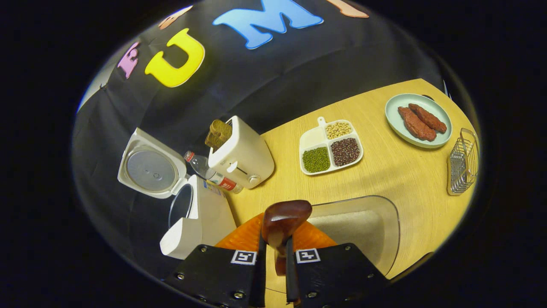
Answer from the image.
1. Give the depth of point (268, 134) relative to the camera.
560 mm.
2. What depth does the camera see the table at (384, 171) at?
215 mm.
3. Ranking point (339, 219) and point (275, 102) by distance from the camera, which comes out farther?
Point (275, 102).
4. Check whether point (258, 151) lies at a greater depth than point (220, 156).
Yes.
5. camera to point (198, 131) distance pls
577 mm.
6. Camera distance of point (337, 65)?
354 mm.
